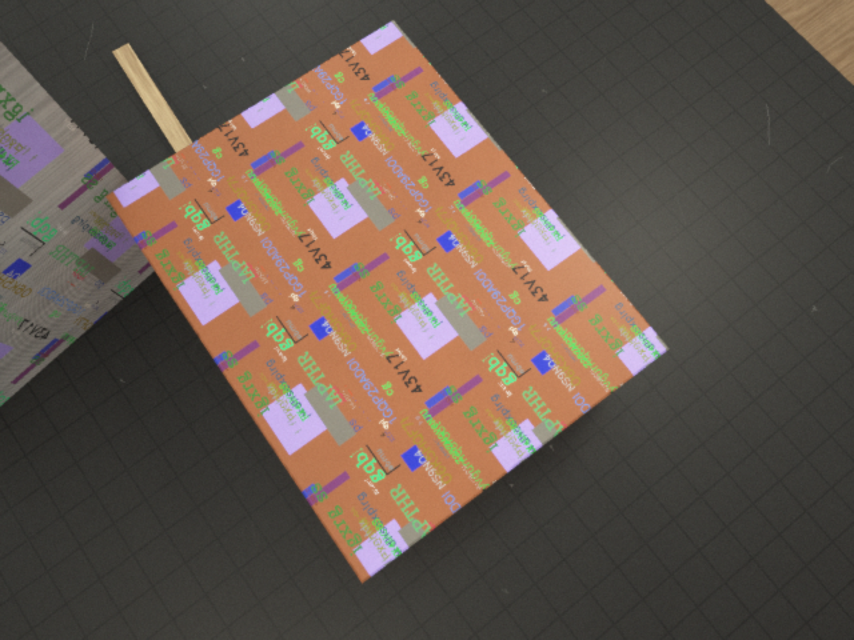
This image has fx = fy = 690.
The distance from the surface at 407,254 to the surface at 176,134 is 180 millimeters.
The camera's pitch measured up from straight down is 15 degrees.
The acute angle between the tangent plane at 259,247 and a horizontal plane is 0 degrees.
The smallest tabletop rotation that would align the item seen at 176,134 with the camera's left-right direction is 56 degrees.
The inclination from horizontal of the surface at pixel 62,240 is 90 degrees.
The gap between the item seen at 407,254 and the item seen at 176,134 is 43 millimeters.
